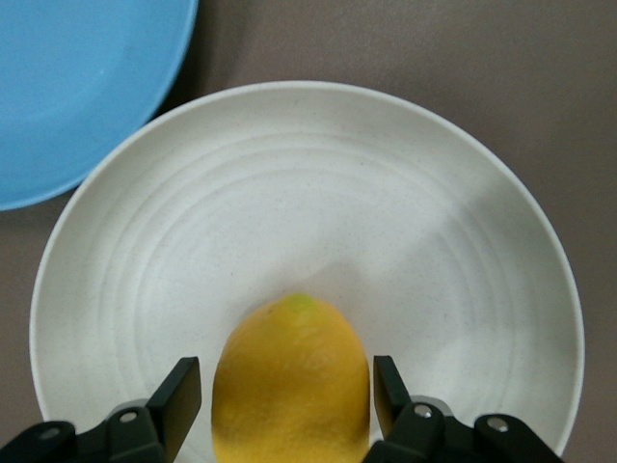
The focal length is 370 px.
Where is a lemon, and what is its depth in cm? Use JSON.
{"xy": [292, 390], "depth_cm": 12.8}
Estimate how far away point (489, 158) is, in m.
0.14
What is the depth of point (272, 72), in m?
0.17
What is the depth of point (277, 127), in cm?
15.1
